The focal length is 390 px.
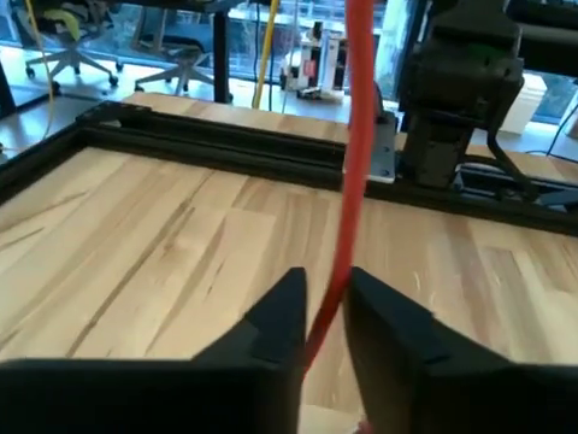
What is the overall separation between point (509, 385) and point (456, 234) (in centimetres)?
34.0

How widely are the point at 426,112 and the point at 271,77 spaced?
2.952 metres

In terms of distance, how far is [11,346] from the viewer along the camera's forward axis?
0.220 m

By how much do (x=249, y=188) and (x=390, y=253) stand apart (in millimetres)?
148

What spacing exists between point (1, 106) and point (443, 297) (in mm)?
2795

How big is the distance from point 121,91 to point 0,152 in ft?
3.300

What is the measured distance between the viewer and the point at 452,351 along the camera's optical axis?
61 millimetres

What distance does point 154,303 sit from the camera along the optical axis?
0.842 feet

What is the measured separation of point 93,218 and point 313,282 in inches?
7.54

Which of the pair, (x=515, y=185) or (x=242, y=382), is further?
(x=515, y=185)

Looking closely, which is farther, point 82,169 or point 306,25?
point 306,25

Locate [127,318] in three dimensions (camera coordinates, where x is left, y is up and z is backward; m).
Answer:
(0.103, -0.065, -0.244)

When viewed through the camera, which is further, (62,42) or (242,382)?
(62,42)

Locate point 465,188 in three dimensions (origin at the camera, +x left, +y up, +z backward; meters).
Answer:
(-0.172, 0.028, -0.384)

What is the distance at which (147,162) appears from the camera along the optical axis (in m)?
0.405

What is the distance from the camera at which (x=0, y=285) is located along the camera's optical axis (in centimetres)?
25.5

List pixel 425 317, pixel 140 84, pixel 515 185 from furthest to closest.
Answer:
1. pixel 140 84
2. pixel 515 185
3. pixel 425 317

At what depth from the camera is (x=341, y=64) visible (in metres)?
2.896

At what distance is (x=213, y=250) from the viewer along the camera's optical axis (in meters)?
0.305

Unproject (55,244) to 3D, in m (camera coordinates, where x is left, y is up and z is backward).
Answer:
(0.179, -0.021, -0.293)

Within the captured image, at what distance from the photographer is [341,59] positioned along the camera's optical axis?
288.0 centimetres

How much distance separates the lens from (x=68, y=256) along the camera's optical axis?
0.284m

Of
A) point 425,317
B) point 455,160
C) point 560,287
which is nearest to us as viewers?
point 425,317
